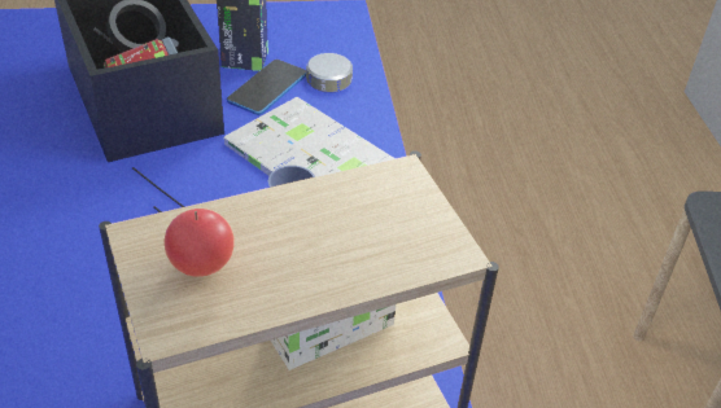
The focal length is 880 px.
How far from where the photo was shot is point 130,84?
4.494 feet

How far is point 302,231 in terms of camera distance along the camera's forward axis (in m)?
0.919

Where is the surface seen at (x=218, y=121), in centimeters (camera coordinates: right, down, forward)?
(-23.9, -13.9, 148.9)

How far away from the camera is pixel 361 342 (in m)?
0.994

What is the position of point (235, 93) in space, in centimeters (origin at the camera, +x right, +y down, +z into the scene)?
(-22.4, -19.7, 158.6)

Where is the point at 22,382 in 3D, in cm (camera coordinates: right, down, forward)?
(-43.0, 22.8, 112.5)

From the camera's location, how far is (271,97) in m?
1.582

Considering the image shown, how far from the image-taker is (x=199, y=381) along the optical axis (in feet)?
3.103

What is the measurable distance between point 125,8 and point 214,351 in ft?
2.954

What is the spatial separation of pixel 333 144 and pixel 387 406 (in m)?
0.523

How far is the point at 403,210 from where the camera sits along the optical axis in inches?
37.35

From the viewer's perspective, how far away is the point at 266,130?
1.500 metres

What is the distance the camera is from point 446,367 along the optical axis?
98.7 centimetres

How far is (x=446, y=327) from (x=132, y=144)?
0.679 meters

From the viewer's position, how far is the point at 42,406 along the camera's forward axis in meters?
1.100
